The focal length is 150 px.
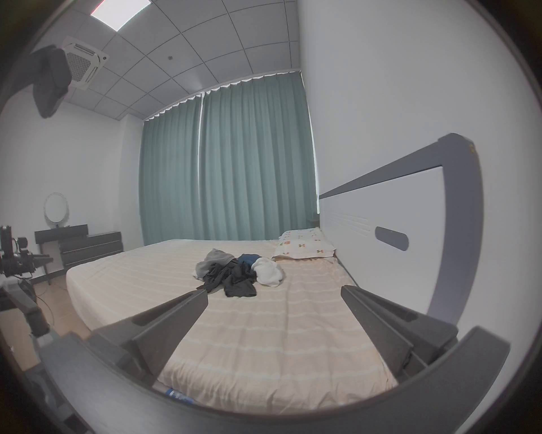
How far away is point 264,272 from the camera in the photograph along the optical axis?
0.663 metres

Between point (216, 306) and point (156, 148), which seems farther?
point (156, 148)

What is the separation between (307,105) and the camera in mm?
1731

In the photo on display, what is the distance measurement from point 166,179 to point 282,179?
2033 millimetres

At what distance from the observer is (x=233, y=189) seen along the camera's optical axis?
2009mm

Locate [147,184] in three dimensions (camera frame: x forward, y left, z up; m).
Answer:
(2.304, 2.414, 0.645)

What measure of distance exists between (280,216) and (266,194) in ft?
1.144

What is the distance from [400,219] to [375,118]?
0.972 ft

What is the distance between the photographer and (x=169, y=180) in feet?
7.203

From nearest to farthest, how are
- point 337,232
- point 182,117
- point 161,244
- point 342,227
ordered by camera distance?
point 342,227
point 337,232
point 161,244
point 182,117

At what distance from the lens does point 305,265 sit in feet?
2.776

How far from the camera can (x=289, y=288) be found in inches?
23.94

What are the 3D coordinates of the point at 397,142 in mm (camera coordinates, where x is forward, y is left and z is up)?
(246, -293, 171)

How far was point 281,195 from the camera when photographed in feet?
6.291

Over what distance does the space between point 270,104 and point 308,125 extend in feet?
2.197

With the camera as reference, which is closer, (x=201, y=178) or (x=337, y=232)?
(x=337, y=232)

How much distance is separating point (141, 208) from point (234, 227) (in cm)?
215.6

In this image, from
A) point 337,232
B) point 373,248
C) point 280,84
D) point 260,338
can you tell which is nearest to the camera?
point 260,338

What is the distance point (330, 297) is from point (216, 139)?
7.752ft

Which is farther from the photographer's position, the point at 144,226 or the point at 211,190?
the point at 144,226

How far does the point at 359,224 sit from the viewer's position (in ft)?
1.721

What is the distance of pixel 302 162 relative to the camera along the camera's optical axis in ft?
6.020

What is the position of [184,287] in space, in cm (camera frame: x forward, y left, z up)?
(62.6, 43.0, -35.0)
